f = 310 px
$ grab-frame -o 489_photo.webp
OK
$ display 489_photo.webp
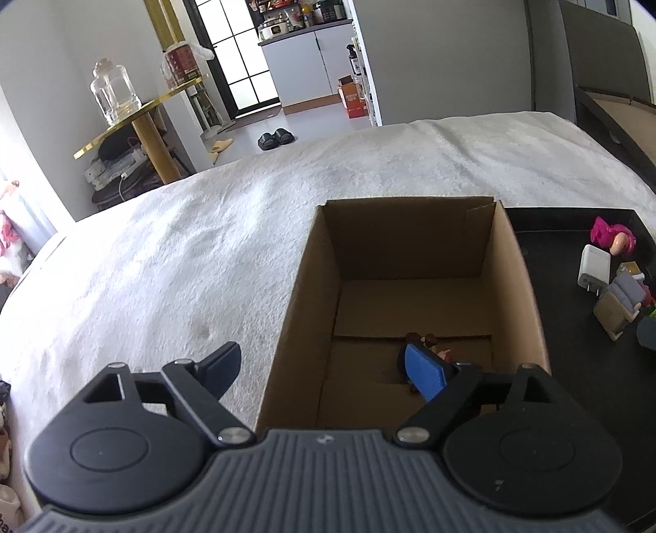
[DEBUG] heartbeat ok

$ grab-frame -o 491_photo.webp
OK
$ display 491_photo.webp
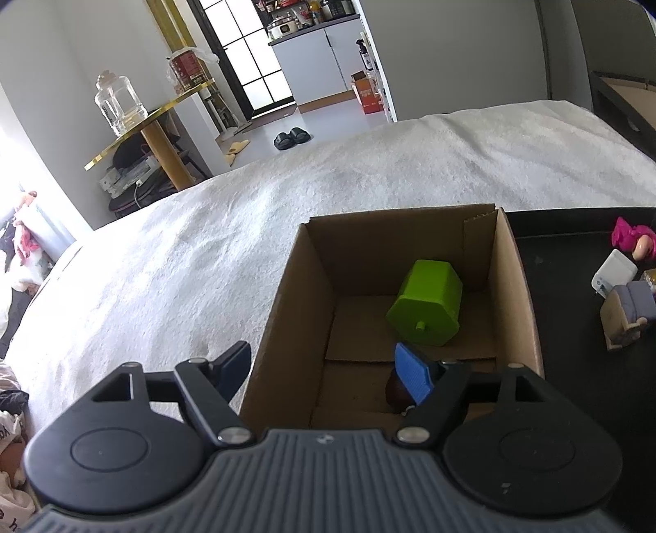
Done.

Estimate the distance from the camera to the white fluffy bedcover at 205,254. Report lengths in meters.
0.48 meters
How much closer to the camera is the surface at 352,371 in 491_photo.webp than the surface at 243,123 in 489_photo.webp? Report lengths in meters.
2.54 meters
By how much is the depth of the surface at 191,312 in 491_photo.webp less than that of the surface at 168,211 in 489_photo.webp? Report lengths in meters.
0.25 meters
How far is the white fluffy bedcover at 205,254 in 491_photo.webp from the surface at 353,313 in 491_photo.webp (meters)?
0.31 meters
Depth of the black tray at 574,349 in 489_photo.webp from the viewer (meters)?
0.19 meters
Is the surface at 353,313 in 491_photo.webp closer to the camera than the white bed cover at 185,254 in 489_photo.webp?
Yes
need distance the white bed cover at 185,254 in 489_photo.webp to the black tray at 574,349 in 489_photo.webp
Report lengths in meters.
0.53 meters
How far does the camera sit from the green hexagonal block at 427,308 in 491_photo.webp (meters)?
0.20 meters
